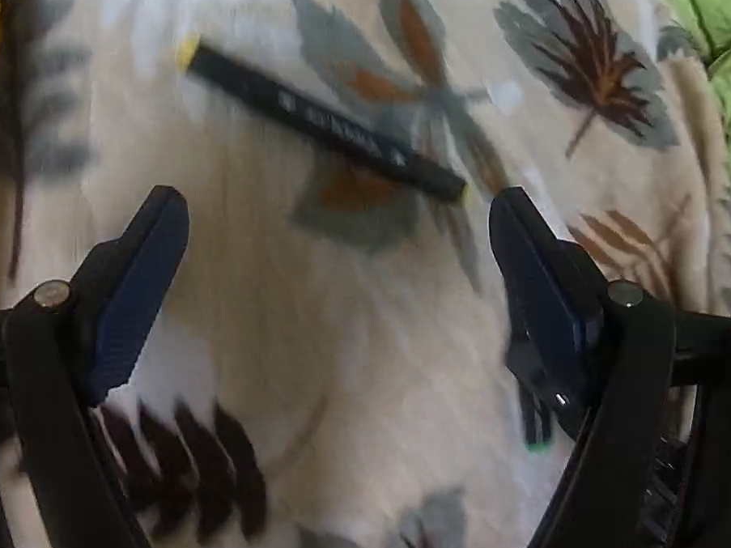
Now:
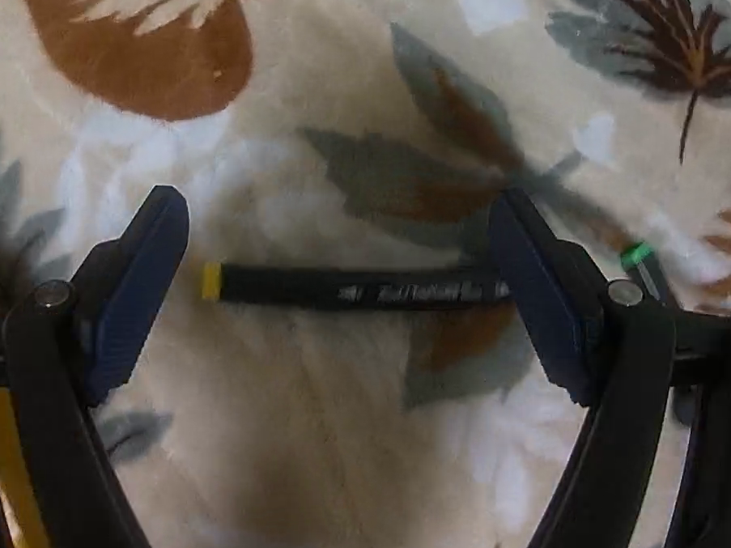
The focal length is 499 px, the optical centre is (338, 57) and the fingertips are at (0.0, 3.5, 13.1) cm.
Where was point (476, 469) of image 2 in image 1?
[330, 310]
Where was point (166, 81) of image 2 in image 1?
out of view
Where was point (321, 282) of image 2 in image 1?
[267, 84]
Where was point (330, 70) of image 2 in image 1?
out of view
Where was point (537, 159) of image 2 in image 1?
[455, 81]
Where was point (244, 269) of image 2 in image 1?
[213, 52]
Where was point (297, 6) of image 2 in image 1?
out of view
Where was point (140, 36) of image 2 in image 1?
out of view
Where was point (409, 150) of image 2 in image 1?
[360, 36]
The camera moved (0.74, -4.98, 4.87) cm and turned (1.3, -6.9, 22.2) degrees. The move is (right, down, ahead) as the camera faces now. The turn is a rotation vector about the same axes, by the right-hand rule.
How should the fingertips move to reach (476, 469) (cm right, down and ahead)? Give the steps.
Match in image 1: (330, 310)
Lens distortion: too large to triangulate
Estimated depth ≈ 12.4 cm
Right of the camera ≈ 4.8 cm
Down from the camera ≈ 14.3 cm
From the fingertips = (right, down, depth) - fingertips = (4.8, 14.3, 12.4) - (0.0, 3.5, 13.1) = (4.8, 10.8, -0.7) cm
Is that point where the fingertips would close? no
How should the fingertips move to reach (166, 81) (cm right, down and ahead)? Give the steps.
Match in image 1: out of view, so can't triangulate
Estimated depth ≈ 17.7 cm
Right of the camera ≈ -6.4 cm
Down from the camera ≈ 0.9 cm
From the fingertips = (right, down, depth) - fingertips = (-6.4, 0.9, 17.7) - (0.0, 3.5, 13.1) = (-6.4, -2.6, 4.6) cm
Is that point where the fingertips would close? no
